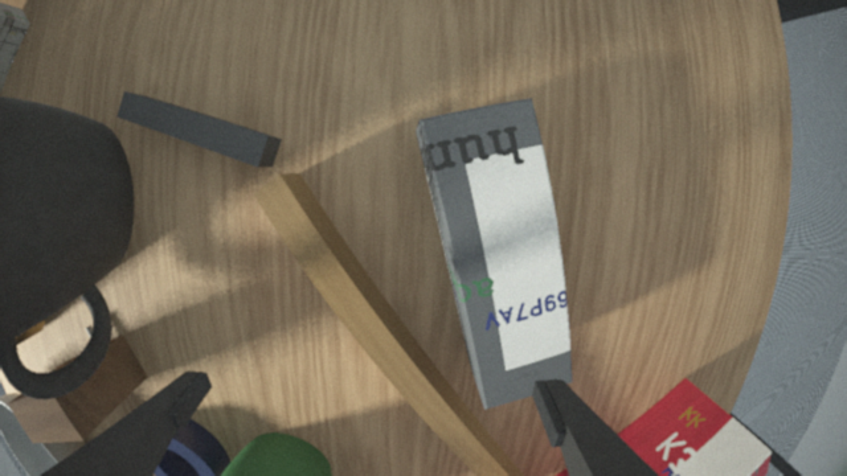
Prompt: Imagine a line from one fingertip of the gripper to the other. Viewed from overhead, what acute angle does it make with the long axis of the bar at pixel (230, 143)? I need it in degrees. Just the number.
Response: 22

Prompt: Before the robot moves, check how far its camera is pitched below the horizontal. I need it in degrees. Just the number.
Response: 78

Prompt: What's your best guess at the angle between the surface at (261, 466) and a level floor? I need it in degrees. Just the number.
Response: 84

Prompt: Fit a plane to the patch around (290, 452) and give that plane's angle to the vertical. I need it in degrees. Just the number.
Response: 11

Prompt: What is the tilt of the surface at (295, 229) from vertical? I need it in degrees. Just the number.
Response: 90

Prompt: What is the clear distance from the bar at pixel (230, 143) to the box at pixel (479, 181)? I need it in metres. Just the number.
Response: 0.050

